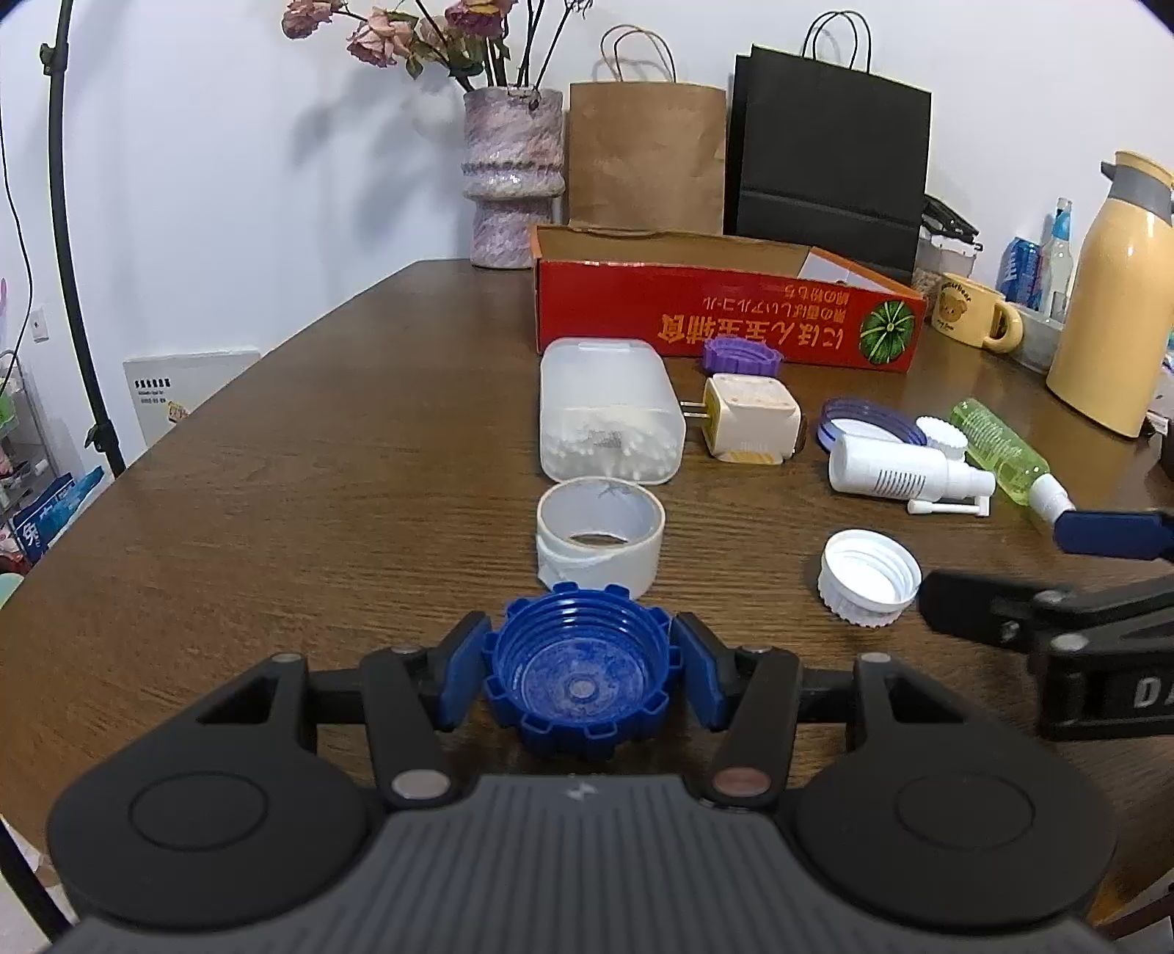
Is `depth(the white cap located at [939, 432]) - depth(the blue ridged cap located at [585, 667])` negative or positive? Positive
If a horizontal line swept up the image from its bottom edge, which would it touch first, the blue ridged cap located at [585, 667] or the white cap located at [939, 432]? The blue ridged cap
